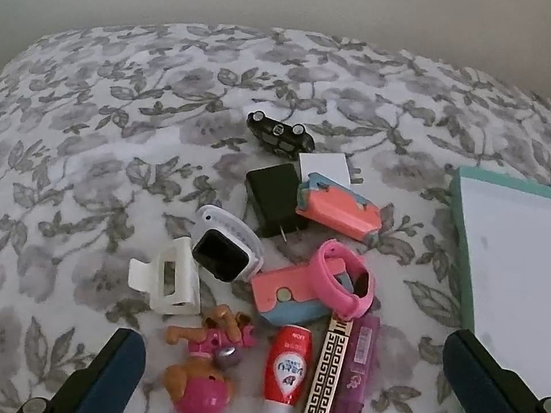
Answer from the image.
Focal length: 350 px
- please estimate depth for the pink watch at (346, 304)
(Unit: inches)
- The pink watch at (346, 304) sits about 8.7 in away.
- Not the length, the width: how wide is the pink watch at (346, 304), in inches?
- Somewhere near 2.0 in.
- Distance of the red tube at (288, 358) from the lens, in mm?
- The camera is 215 mm from the red tube at (288, 358).
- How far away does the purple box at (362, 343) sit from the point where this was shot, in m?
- 0.231 m from the camera.
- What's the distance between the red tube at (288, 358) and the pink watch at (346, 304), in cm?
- I get 5.1 cm.
